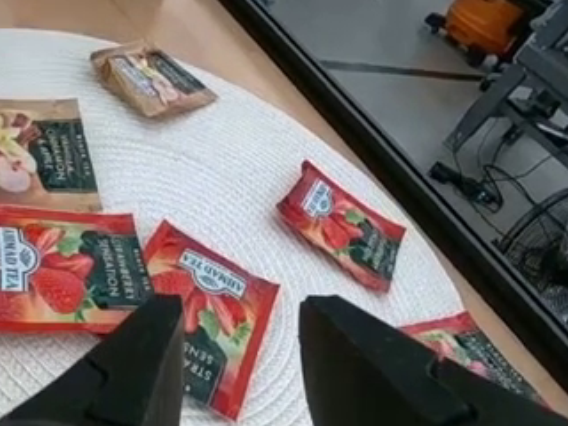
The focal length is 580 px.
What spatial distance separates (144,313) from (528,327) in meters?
0.32

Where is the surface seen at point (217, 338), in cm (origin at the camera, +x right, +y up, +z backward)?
(-2.8, -5.2, -23.9)

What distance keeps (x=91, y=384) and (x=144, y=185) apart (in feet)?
0.76

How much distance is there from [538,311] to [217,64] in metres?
0.26

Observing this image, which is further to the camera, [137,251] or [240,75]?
[240,75]

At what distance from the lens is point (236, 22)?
0.49 meters

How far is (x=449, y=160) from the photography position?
2.61m

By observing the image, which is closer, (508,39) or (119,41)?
(119,41)

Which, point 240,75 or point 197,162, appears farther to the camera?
point 240,75

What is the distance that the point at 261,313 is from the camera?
26.3cm

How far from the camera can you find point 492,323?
35.7cm

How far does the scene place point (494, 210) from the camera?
248.3 centimetres

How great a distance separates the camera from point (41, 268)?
21.4 cm

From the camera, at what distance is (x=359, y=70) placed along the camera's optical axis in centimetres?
285.8

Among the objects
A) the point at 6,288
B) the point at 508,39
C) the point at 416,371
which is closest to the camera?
the point at 416,371

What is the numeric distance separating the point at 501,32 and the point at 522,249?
2129 millimetres

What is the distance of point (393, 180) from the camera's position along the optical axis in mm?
409

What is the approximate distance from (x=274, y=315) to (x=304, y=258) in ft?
0.16

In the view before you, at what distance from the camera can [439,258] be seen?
0.38m

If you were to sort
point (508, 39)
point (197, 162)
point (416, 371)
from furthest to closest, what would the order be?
1. point (508, 39)
2. point (197, 162)
3. point (416, 371)

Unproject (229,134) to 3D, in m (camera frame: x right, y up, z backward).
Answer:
(-0.035, 0.049, -0.359)

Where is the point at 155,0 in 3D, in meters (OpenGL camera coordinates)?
(-0.102, 0.168, -0.442)

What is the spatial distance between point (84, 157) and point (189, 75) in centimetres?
12.7
